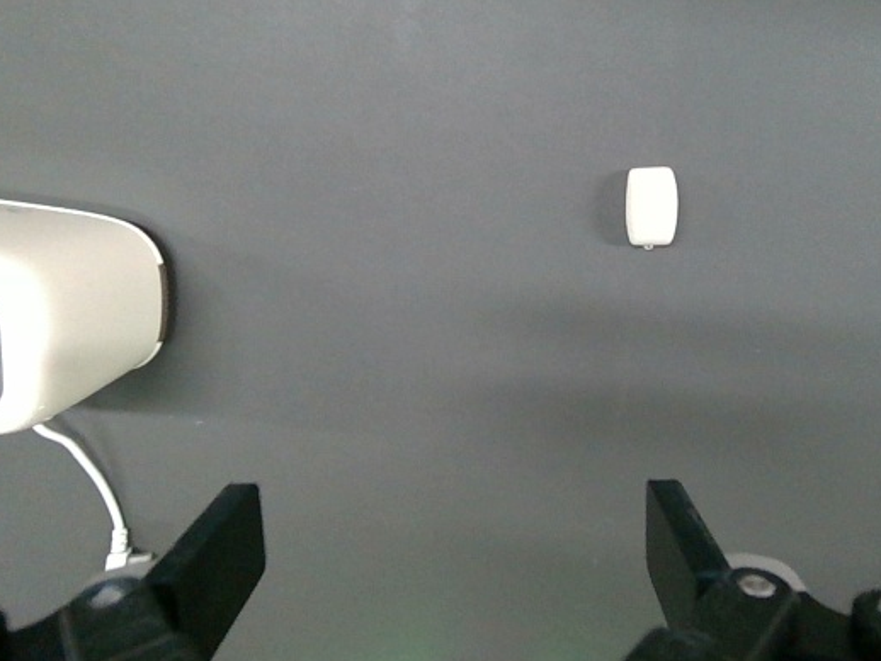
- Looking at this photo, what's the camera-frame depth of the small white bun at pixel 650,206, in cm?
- 51.4 centimeters
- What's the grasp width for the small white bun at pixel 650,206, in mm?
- 41 millimeters
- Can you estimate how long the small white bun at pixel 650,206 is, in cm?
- 6.4 centimeters
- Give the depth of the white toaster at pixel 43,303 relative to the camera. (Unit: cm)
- 41.6 centimeters
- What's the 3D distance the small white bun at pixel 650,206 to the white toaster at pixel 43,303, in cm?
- 42.6 centimeters
